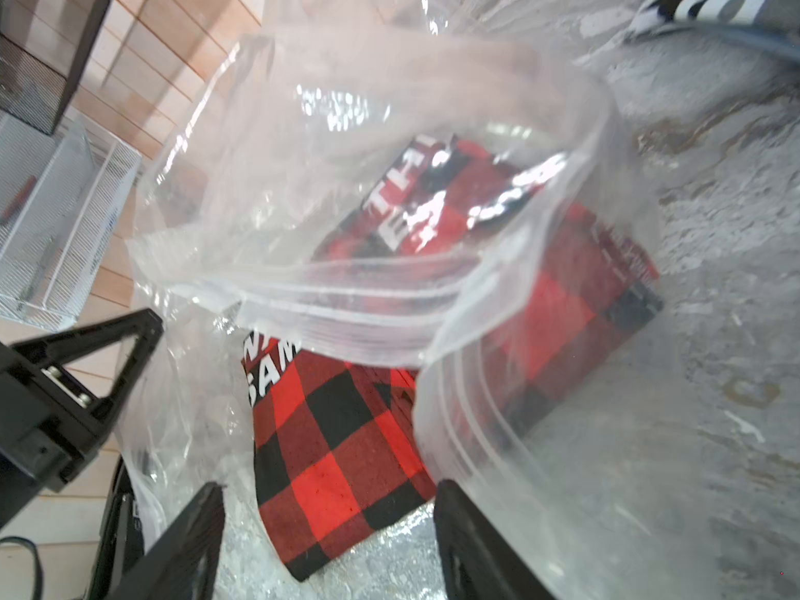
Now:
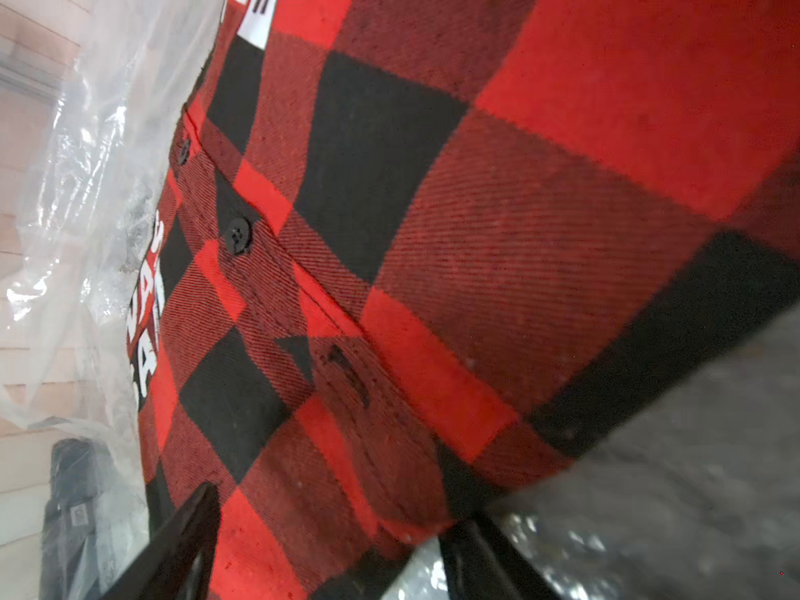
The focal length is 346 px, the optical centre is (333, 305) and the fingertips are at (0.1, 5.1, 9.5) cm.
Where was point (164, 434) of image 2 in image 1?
[284, 418]
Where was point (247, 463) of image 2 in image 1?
[341, 439]
